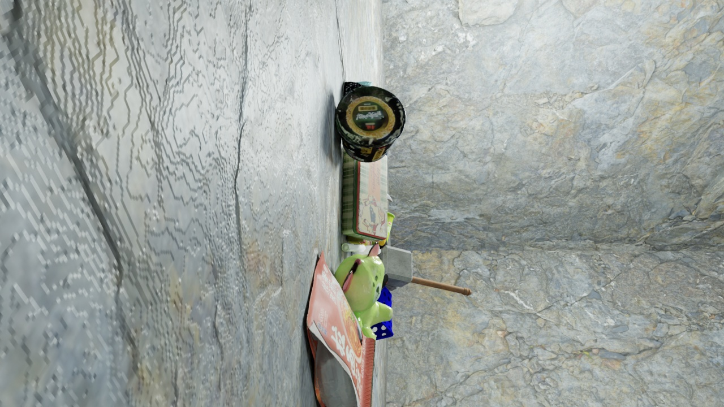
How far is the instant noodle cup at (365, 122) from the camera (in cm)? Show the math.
Endpoints: (370, 85), (370, 162)
Physical span ≈ 15.6 cm
Span in the image = 162 - 85 = 77 px
Focal length ≈ 520 px
Distance from the camera = focal length × physical span / span in the image = 520 × 15.6 / 77 = 105.4 cm
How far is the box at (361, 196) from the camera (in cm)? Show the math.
Endpoints: (367, 162), (365, 240)
Physical span ≈ 17.0 cm
Span in the image = √((367 - 365)² + (240 - 162)²) = 78 px
Distance from the camera = focal length × physical span / span in the image = 520 × 17.0 / 78 = 113.3 cm
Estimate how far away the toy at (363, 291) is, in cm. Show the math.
Endpoints: (356, 254), (374, 339)
Physical span ≈ 16.6 cm
Span in the image = √((374 - 356)² + (339 - 254)²) = 87 px
Distance from the camera = focal length × physical span / span in the image = 520 × 16.6 / 87 = 99.2 cm
